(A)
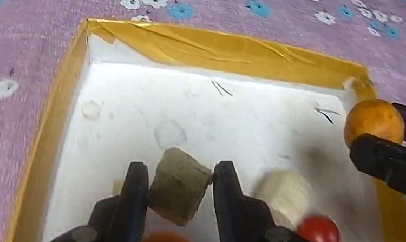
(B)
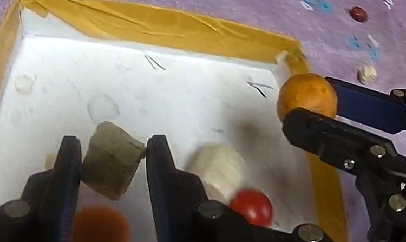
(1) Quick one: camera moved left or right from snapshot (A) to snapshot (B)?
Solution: right
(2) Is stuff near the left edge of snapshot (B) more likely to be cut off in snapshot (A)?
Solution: no
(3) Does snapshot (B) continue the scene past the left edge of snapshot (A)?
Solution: no
